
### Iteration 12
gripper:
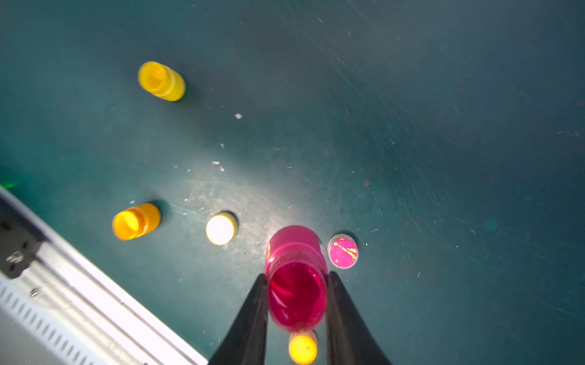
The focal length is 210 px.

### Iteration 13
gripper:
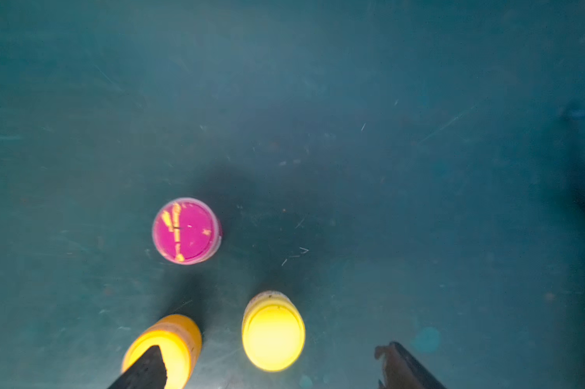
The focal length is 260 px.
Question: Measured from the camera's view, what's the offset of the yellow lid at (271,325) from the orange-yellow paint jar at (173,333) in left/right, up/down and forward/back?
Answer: right 51 millimetres / up 3 millimetres / forward 3 millimetres

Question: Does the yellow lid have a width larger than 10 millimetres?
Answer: yes

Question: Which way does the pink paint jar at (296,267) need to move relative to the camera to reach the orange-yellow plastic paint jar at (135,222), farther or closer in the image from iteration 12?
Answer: farther

